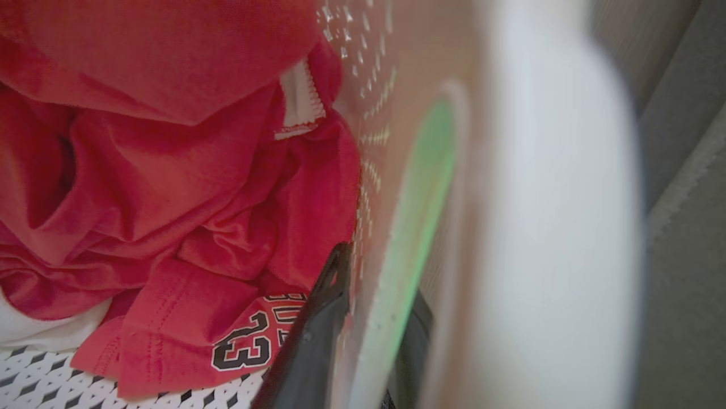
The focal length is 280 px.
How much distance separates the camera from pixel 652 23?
0.187 metres

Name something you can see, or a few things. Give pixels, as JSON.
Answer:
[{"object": "blurred white handle", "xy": [556, 227]}]

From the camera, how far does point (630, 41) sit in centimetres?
19.2
